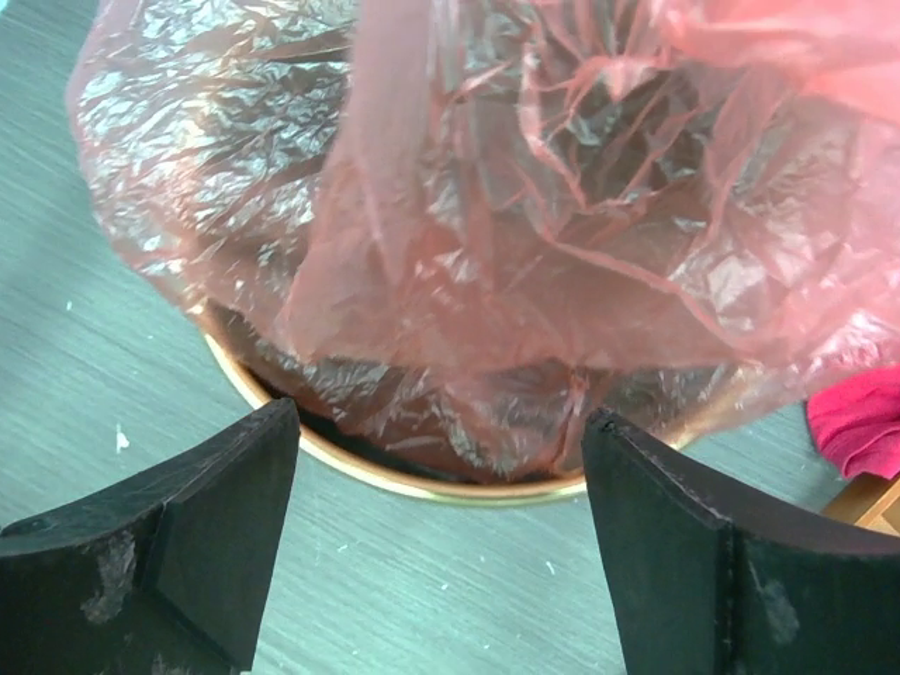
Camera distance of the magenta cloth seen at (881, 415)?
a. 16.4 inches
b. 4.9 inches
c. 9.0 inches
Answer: a
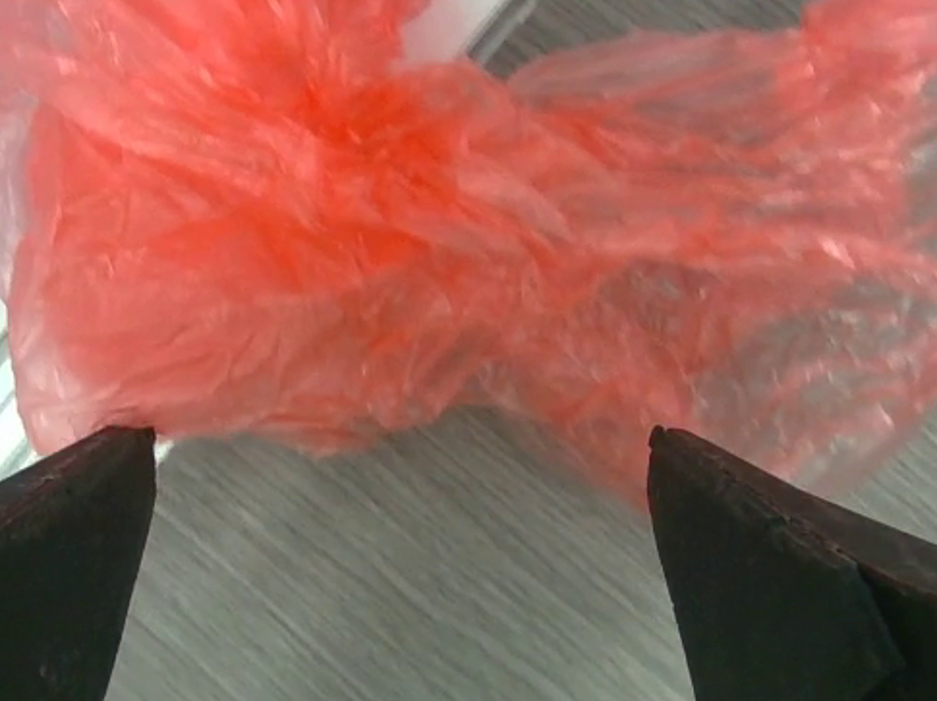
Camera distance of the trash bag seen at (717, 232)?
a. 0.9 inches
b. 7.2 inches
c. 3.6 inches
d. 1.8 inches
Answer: b
